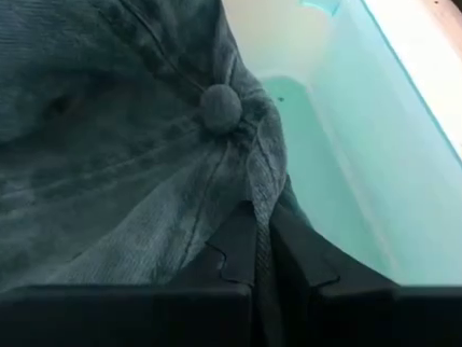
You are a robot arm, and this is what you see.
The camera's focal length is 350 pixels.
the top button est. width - 1.3 centimetres
